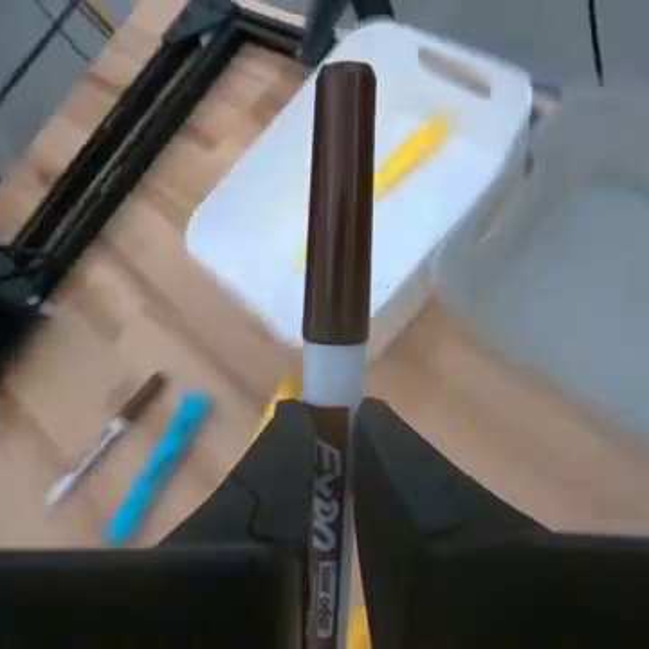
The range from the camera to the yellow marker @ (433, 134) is 41.0 cm.
